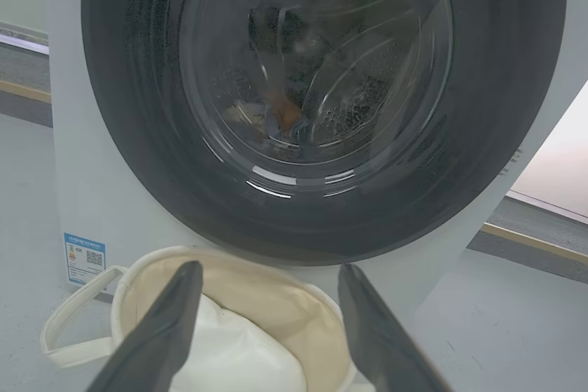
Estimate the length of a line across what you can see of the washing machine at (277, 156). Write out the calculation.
Actual size ≈ 62.3 cm
Opposite edges: (55, 156), (532, 156)
Apparent size = 532 − 55 = 477 px
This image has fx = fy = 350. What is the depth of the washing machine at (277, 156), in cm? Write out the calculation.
Depth = focal length × actual size ÷ apparent size = 350 × 62.3 ÷ 477 = 45.7 cm
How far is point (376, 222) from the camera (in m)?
0.454
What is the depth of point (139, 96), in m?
0.385
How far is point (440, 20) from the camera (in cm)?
35.7
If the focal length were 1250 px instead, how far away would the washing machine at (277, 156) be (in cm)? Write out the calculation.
Depth = focal length × actual size ÷ apparent size = 1250 × 62.3 ÷ 477 = 163.3 cm
